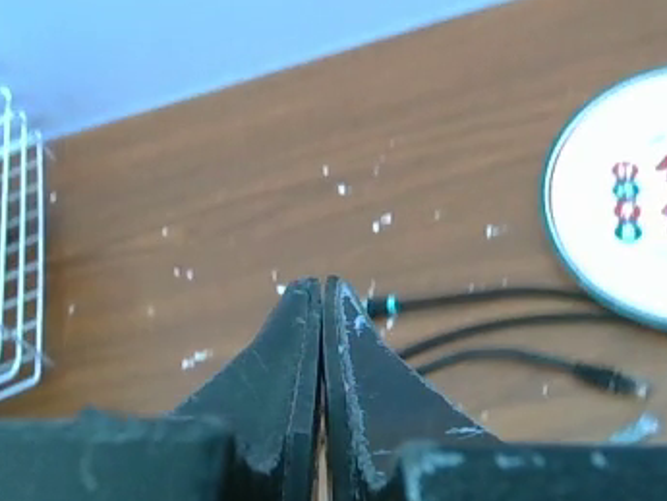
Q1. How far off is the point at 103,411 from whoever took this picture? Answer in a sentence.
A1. The distance between the lens and the point at 103,411 is 58.8 centimeters.

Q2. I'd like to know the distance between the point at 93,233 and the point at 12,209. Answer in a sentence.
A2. The direct distance between the point at 93,233 and the point at 12,209 works out to 8.8 centimeters.

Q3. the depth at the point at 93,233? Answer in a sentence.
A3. From the lens, the point at 93,233 is about 68.6 centimeters away.

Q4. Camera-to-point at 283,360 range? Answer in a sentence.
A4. In camera coordinates, the point at 283,360 has a depth of 10.2 centimeters.

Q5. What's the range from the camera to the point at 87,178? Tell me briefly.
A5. The point at 87,178 is at a depth of 72.6 centimeters.

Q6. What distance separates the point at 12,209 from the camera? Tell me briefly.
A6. The scene depth at the point at 12,209 is 70.6 centimeters.

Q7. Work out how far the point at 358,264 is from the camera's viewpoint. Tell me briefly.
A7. The point at 358,264 is at a depth of 57.0 centimeters.

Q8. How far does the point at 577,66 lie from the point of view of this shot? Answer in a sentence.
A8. Relative to the camera, the point at 577,66 sits at a depth of 58.6 centimeters.

